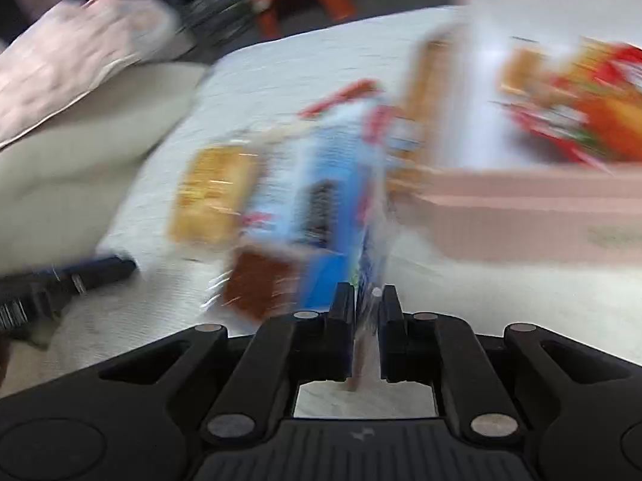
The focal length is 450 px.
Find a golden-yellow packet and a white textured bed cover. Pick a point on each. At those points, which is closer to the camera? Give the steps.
Golden-yellow packet: at (214, 197), depth ≈ 27.6 cm
White textured bed cover: at (567, 323), depth ≈ 19.2 cm
Compare the depths: 19.2 < 27.6
Closer: white textured bed cover
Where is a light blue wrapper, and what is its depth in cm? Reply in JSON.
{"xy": [318, 185], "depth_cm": 27.6}
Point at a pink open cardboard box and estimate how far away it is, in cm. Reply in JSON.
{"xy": [597, 228], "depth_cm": 17.2}
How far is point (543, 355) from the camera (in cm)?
7.5
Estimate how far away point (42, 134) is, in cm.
31.6
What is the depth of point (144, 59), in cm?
39.4
